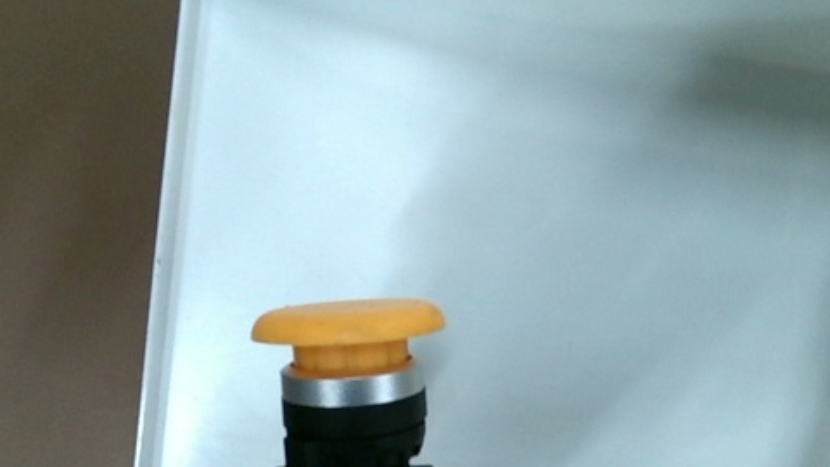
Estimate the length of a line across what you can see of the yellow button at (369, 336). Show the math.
Physical size ≈ 3.2 cm
Opposite edges: (269, 343), (429, 333)
Size in the image = √((429 − 269)² + (343 − 333)²) = 160 px
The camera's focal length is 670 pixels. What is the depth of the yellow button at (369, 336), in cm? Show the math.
Distance from the camera = focal length × physical size / size in the image = 670 × 3.2 / 160 = 13.4 cm
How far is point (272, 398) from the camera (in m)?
0.240
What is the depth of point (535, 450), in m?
0.236
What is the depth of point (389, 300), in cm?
14.6
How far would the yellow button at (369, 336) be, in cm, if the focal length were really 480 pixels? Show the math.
Distance from the camera = focal length × physical size / size in the image = 480 × 3.2 / 160 = 9.6 cm
